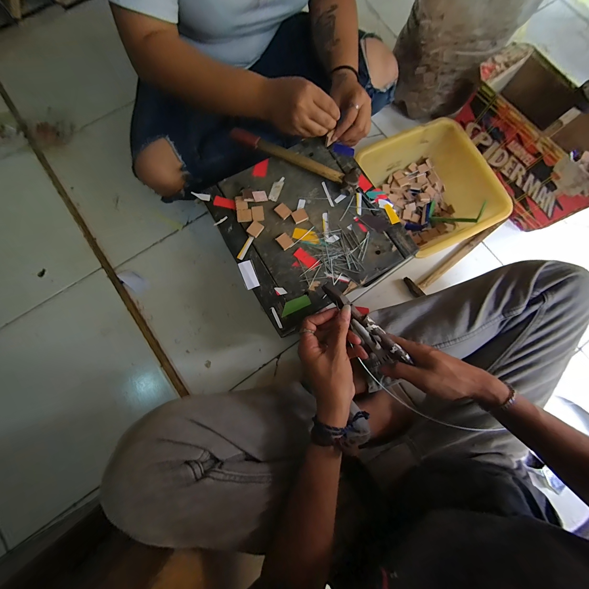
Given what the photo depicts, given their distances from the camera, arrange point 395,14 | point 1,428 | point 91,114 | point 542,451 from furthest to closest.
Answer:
1. point 395,14
2. point 91,114
3. point 1,428
4. point 542,451

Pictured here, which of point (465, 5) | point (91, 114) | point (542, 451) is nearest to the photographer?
point (542, 451)

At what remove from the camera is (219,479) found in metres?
0.283

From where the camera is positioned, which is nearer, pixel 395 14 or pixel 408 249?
pixel 408 249

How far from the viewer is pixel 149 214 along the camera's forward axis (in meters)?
0.625

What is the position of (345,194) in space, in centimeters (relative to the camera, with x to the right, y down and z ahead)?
(8.8, -17.3, 43.7)

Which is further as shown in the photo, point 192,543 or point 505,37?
point 505,37

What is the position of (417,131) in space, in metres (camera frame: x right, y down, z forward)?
(0.280, -0.372, 0.575)

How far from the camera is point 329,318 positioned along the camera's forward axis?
14.20 inches

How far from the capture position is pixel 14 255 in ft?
1.881

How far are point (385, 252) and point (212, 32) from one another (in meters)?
0.486

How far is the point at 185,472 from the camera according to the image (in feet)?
0.895

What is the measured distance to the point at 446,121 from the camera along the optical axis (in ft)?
1.843

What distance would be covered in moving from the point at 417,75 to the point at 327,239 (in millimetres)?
518

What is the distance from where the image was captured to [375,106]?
545 millimetres

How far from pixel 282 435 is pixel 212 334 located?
1.011ft

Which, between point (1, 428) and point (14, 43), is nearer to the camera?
point (1, 428)

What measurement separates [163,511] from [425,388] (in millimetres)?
334

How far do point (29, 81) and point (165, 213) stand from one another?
503 mm

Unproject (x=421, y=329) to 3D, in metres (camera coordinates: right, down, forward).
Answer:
(0.227, 0.062, 0.450)

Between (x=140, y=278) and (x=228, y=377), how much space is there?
31.2 cm

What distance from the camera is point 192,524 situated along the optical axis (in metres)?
0.279

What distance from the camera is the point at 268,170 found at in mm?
440
